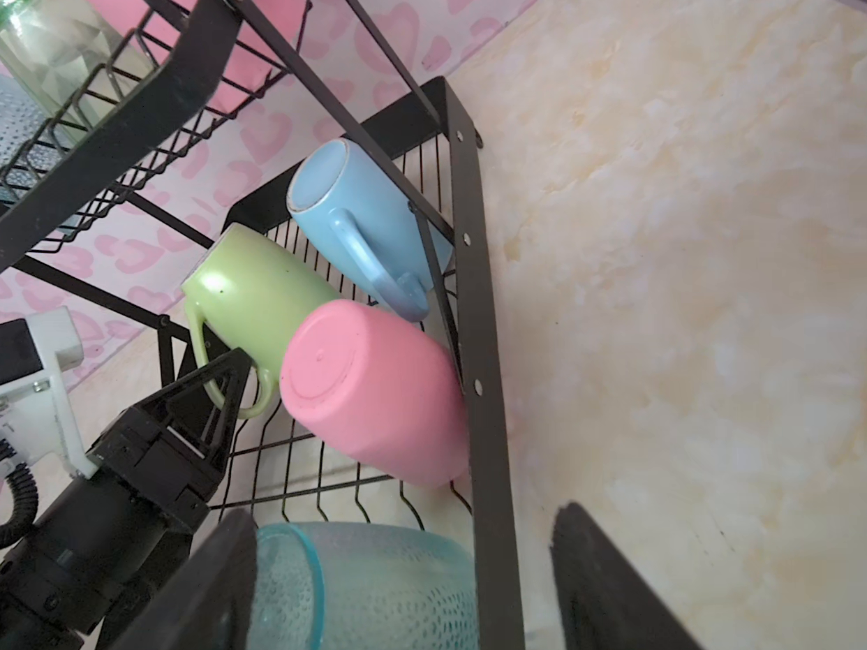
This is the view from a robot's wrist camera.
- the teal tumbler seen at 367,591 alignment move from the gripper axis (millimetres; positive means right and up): [-12, -89]
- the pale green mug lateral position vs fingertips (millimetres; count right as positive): -103
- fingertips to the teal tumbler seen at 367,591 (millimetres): 99
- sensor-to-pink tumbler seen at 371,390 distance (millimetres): 213
